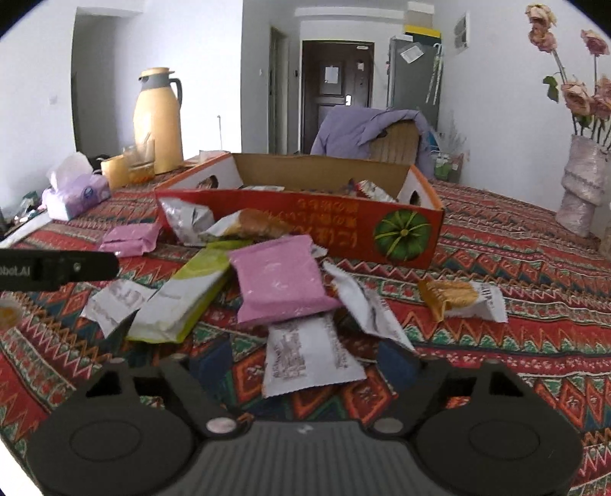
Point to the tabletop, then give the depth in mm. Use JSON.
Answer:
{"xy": [516, 248], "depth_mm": 351}

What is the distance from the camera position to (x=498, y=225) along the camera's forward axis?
16.78 inches

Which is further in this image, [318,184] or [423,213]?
[318,184]

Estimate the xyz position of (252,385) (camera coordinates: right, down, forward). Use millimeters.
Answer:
(-35, 70, 172)

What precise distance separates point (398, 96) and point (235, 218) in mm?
3065

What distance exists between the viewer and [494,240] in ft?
1.21

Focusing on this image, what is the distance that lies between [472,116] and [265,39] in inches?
101.08

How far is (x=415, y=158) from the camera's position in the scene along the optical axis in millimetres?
1100

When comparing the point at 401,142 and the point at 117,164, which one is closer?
the point at 117,164

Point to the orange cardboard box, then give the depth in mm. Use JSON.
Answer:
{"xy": [306, 225], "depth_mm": 288}

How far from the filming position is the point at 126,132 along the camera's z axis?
2.72m

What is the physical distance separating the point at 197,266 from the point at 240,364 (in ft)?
0.36

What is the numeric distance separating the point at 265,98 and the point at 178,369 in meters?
3.65

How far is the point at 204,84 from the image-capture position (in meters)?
2.31

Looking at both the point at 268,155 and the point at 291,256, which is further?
the point at 268,155

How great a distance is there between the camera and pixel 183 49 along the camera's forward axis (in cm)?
208.8

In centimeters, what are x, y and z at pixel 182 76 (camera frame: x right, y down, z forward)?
(-132.9, -214.2, 228.1)

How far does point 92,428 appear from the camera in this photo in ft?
0.14

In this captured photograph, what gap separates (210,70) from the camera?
2218 mm
